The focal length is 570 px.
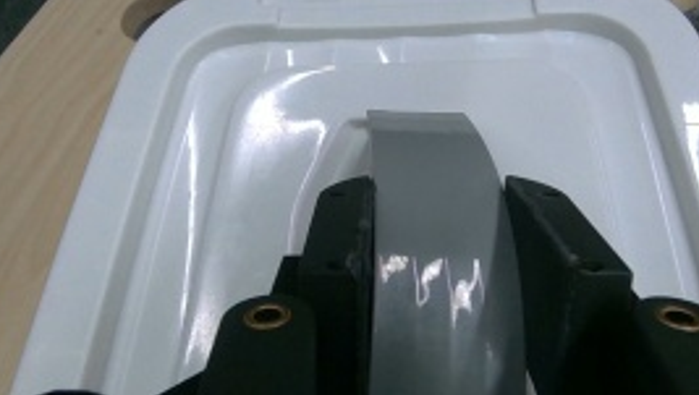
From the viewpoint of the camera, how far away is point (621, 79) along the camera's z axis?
18.3 centimetres

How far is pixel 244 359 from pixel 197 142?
13.1 cm

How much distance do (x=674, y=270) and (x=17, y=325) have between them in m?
0.286

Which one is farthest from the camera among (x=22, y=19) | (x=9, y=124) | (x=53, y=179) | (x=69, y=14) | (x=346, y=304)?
(x=22, y=19)

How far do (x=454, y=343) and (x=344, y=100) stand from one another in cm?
11.5

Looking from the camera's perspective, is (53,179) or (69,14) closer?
(53,179)

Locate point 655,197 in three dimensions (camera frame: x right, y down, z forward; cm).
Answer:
(8.9, 0.0, 16.0)

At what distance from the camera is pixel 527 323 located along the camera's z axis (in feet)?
0.280

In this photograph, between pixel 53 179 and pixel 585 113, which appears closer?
pixel 585 113

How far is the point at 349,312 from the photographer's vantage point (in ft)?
0.247

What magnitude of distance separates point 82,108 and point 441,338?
32.6 centimetres

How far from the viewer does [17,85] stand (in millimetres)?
365

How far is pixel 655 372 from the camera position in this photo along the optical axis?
6.0 cm

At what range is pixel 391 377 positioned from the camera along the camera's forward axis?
0.264 ft

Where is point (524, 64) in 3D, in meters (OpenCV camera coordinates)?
(0.059, -0.045, 0.187)

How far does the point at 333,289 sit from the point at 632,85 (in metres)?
0.152

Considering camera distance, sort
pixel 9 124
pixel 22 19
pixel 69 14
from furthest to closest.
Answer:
1. pixel 22 19
2. pixel 69 14
3. pixel 9 124

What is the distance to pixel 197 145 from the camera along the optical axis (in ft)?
0.602

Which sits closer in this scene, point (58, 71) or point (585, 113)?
point (585, 113)

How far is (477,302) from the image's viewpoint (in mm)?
86

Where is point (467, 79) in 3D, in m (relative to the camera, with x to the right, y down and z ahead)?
(0.039, -0.039, 0.185)

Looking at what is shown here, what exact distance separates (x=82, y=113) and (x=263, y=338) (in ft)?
1.064

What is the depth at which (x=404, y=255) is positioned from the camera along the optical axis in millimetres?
89
